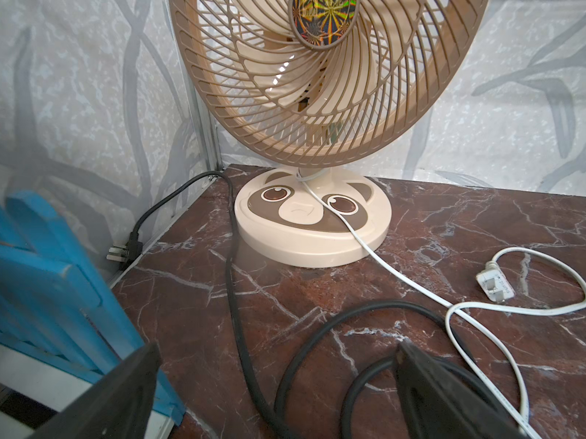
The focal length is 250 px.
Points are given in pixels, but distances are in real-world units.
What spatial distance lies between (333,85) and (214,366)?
0.239m

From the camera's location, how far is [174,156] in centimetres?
42.8

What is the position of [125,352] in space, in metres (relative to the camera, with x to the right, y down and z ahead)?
(-0.091, 0.067, 0.127)

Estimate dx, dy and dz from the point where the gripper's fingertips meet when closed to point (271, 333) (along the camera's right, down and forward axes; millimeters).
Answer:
(-13, 46, 126)

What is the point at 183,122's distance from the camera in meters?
0.437

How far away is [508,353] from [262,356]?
0.647 feet

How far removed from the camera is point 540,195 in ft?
1.311

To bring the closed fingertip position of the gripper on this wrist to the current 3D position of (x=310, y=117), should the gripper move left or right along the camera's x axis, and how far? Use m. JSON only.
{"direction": "right", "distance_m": 0.022}

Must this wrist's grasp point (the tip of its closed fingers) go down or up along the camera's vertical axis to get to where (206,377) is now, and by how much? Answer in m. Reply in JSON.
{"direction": "down", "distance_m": 0.067}

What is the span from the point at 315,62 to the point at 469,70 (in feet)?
1.003

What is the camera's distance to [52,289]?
0.296 feet

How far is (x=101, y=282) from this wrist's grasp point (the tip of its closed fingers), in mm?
76

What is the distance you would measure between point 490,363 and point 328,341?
12.6 centimetres

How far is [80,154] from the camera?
276mm

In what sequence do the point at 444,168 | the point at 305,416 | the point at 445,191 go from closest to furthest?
the point at 305,416 < the point at 445,191 < the point at 444,168

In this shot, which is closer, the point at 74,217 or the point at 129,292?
the point at 129,292

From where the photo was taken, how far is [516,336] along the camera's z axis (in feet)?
0.740

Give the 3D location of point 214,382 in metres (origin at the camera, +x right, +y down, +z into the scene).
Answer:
(-0.062, 0.119, 0.189)

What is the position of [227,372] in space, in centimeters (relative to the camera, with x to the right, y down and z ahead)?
(-5.3, 11.5, 19.4)

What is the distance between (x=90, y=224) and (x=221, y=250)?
0.565 ft

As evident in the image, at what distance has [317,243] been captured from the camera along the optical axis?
0.280m

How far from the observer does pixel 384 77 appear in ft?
0.692

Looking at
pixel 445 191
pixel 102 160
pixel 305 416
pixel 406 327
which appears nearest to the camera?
pixel 305 416

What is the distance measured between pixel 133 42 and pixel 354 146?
1.087 ft

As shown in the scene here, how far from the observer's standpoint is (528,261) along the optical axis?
29.5cm

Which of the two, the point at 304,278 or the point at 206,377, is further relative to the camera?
the point at 304,278

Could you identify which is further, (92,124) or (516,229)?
(516,229)
